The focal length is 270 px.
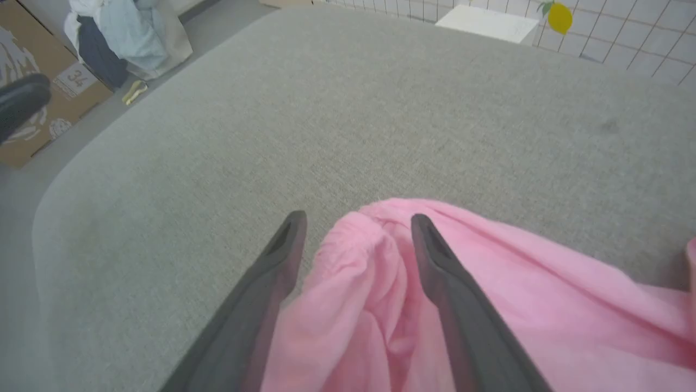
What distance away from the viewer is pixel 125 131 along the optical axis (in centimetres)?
31.5

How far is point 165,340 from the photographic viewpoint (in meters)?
0.158

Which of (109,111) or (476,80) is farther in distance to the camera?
(109,111)

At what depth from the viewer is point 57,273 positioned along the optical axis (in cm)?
21.8

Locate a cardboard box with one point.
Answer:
(32, 120)

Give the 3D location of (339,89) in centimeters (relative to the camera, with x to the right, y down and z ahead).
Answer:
(-0.7, -9.6, 24.3)

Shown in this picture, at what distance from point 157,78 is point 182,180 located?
50.61 inches

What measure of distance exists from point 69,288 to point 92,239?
0.042 meters

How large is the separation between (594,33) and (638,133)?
1.846 ft

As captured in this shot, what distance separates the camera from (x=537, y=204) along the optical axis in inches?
5.71

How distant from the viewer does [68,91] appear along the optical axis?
3.664ft

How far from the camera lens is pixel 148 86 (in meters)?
1.166

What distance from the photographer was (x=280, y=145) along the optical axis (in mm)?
220

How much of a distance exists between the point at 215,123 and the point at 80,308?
0.606 ft

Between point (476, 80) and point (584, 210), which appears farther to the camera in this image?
point (476, 80)

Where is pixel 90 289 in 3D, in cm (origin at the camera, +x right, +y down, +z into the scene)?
(-19.5, 7.2, 19.6)

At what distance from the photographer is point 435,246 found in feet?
0.297
